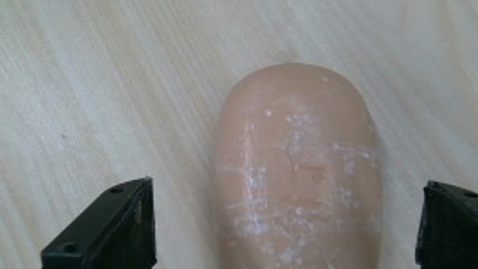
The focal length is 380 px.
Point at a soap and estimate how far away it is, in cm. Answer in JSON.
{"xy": [297, 172], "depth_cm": 12.3}
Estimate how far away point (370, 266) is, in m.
0.12
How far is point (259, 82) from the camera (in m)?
0.13
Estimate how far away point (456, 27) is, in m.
0.15
